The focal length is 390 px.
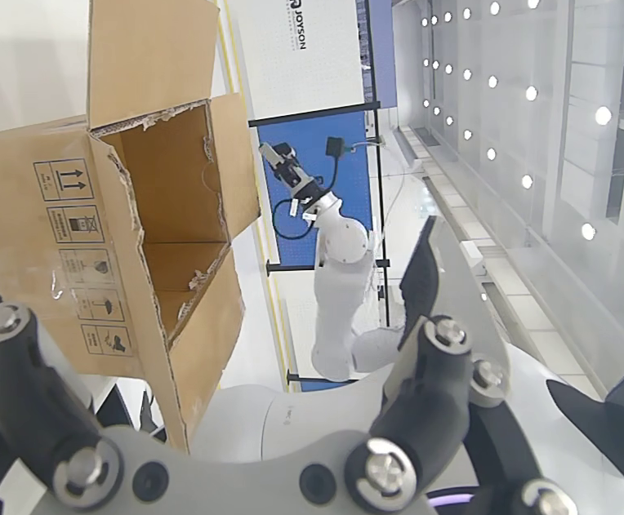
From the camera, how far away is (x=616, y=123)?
16.284ft

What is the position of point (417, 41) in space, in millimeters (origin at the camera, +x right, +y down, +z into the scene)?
(2006, -4020, 7245)

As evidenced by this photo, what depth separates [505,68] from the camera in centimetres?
637.3

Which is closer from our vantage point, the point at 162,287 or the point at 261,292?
the point at 162,287

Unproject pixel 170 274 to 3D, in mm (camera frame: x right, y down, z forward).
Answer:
(-195, 26, 526)

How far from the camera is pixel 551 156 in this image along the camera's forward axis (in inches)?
232.99

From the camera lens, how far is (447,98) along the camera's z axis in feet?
24.883

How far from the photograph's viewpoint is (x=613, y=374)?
524.0 cm

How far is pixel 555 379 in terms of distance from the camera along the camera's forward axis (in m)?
0.599

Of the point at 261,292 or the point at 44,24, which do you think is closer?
the point at 44,24

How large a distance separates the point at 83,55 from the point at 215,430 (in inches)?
23.92

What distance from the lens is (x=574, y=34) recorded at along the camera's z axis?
5.150 meters

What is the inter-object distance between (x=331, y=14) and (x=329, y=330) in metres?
2.751

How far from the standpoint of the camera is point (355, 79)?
2992 mm

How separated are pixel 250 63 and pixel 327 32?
0.648 meters

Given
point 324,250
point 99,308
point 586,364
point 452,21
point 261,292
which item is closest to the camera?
point 99,308

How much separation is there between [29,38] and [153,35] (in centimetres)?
20.3

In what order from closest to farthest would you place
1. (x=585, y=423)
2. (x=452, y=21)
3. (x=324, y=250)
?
(x=585, y=423) → (x=324, y=250) → (x=452, y=21)

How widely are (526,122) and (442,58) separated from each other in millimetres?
2123

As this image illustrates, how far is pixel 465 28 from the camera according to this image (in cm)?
701.0

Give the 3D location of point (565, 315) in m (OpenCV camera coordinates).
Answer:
(3.408, 0.763, 5.986)

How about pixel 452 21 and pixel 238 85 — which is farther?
pixel 452 21

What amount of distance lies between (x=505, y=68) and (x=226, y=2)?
5276 millimetres
